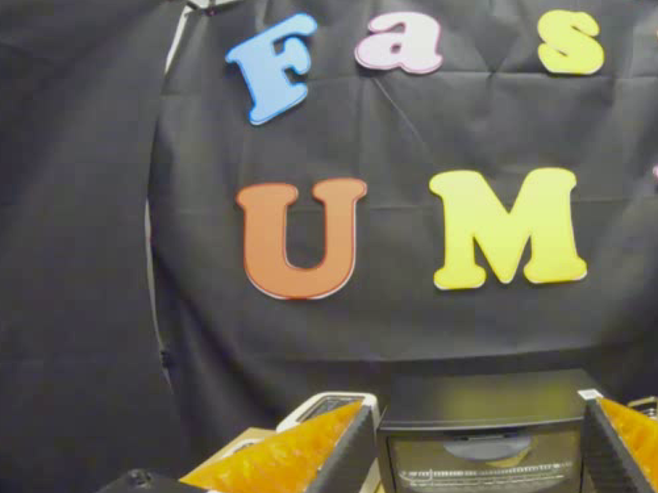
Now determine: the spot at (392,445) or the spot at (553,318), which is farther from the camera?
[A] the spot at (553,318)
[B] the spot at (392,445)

[A]

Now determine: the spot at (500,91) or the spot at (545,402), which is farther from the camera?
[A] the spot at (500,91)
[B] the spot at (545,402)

[A]

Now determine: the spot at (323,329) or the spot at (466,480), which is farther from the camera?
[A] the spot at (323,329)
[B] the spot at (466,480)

[A]

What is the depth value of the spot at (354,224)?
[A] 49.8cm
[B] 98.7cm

[B]

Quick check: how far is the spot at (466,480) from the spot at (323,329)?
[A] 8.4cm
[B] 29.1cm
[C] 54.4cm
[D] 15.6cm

[C]

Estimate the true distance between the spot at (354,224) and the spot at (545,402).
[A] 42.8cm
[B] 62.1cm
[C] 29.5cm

[B]

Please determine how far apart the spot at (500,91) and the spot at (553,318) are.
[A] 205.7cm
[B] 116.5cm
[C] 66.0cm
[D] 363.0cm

[C]

